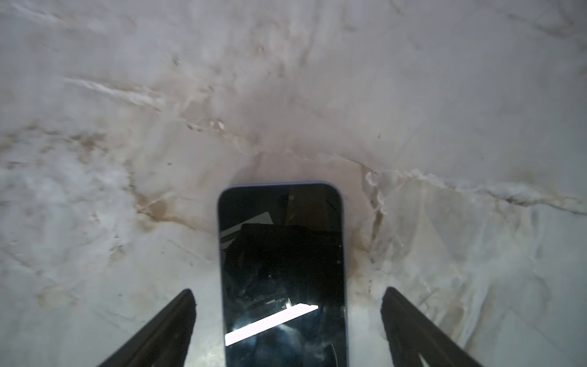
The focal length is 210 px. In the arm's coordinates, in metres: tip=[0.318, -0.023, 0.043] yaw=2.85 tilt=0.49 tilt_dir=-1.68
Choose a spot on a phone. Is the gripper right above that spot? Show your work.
Phone: at (281, 242)
Going straight down, the gripper lands at: (291, 277)
Gap right in the image ≈ -0.005 m
Gap up in the image ≈ 0.018 m
Image right, in the arm's axes = (cos(yaw), sin(yaw)) = (cos(2.85), sin(2.85)) = (-0.958, 0.287)
Image up, in the arm's axes = (-sin(yaw), cos(yaw)) = (-0.287, -0.958)
Move = gap right * image right + gap up * image up = -0.005 * (-0.958, 0.287) + 0.018 * (-0.287, -0.958) = (0.000, -0.019) m
New position = tip + move = (0.318, -0.023) + (0.000, -0.019) = (0.318, -0.042) m
Distance to move = sqrt(0.000^2 + (-0.019)^2) = 0.019 m
Lined up (within 0.02 m)? 0.019 < 0.02, so yes
